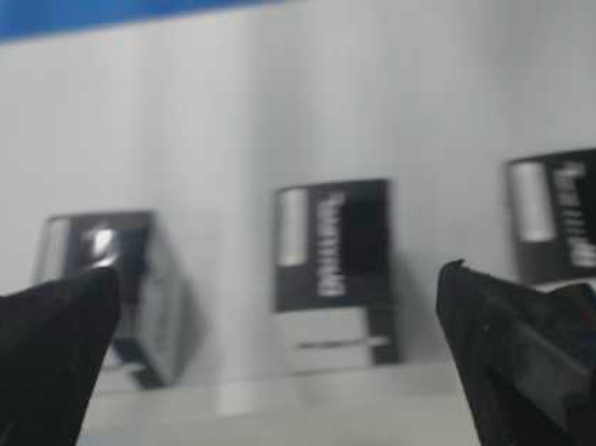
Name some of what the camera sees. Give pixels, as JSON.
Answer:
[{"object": "box", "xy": [126, 296]}]

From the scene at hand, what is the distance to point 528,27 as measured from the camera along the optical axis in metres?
0.476

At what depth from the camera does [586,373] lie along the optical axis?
10.0 centimetres

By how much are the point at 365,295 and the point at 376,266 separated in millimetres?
13

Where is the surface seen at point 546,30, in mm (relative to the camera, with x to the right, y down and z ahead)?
(124, -96, 473)

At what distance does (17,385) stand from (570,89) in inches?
15.41

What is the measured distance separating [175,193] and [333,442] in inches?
5.54

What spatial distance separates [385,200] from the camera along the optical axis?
1.201 feet

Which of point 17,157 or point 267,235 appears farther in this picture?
point 17,157

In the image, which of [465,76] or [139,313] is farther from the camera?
[465,76]

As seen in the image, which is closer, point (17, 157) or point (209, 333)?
point (209, 333)

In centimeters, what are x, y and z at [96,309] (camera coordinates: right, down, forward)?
(-3.1, 1.3, 14.0)

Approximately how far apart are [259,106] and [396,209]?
0.095m

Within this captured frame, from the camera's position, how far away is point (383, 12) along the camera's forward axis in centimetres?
49.6

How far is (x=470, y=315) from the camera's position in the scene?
5.44 inches

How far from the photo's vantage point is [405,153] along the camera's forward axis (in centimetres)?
44.6

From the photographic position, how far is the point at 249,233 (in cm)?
43.3

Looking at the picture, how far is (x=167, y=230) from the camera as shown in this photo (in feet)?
1.445
